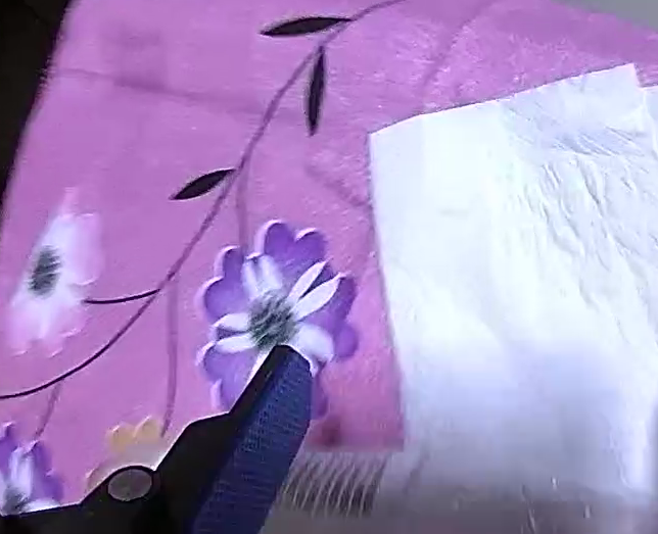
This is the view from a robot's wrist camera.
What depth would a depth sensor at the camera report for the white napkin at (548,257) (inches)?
6.1 inches.
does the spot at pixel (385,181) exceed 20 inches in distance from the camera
No.
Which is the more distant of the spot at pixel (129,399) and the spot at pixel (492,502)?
The spot at pixel (129,399).
